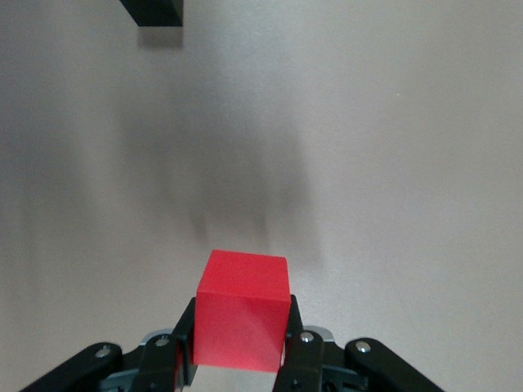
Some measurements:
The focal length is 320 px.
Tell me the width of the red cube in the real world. It measures about 0.035 m.
